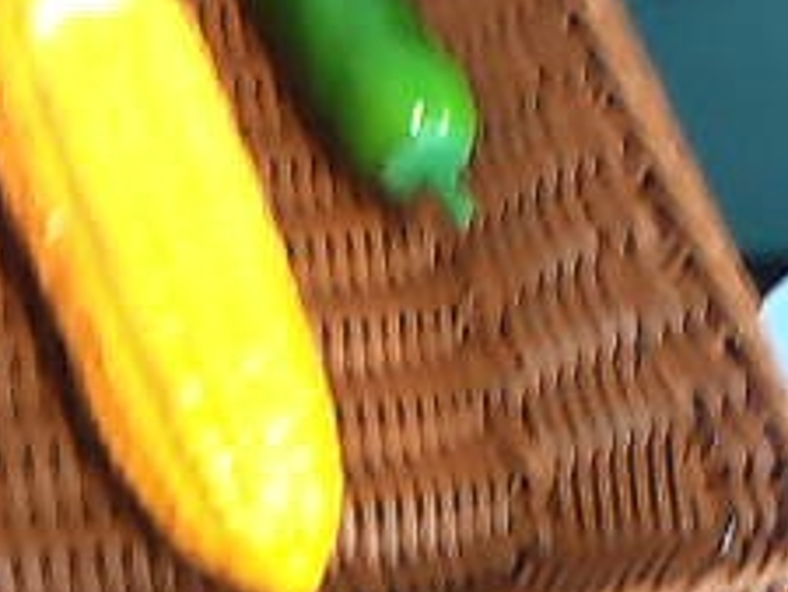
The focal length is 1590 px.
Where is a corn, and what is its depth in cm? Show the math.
Location: (85, 68)
Endpoints: (56, 319), (274, 232)
Apparent size = √((274 - 56)² + (319 - 232)²) = 235 px
True size ≈ 4.3 cm
Distance from the camera = focal length × true size / apparent size = 1590 × 4.3 / 235 = 29.1 cm
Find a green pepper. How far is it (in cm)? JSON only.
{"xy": [379, 85], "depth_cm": 35.0}
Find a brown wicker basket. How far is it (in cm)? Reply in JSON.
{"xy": [583, 474], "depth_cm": 35.3}
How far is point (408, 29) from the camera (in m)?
0.359
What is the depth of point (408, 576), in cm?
33.7
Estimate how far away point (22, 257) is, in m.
0.327
